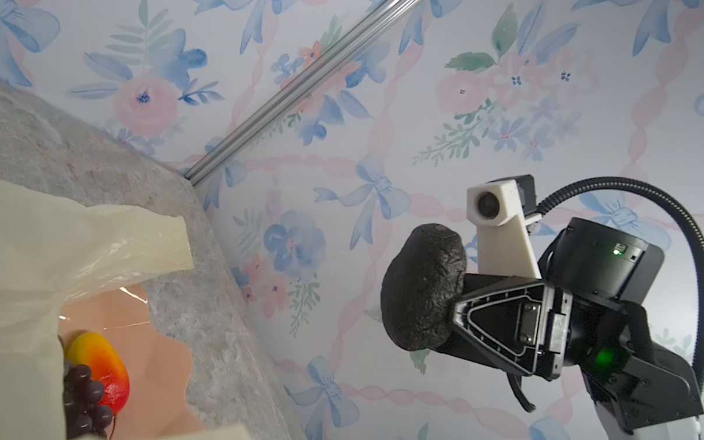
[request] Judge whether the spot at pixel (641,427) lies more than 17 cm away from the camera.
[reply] yep
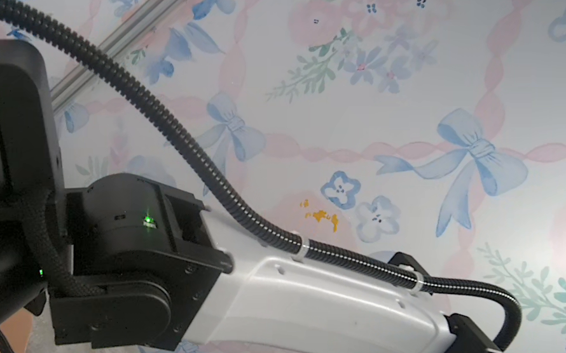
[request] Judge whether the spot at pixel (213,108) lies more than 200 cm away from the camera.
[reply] nope
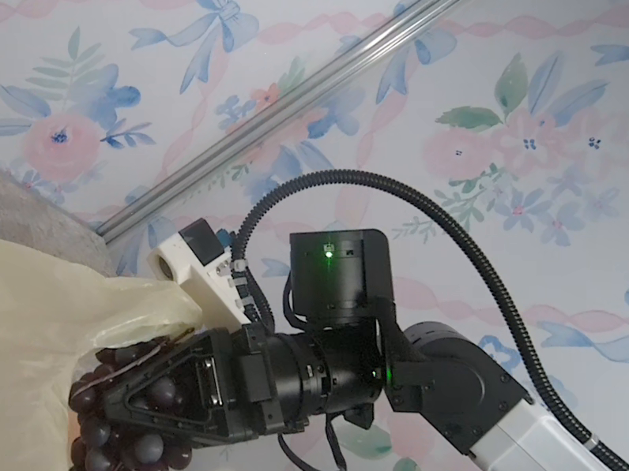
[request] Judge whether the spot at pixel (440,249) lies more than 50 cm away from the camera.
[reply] yep
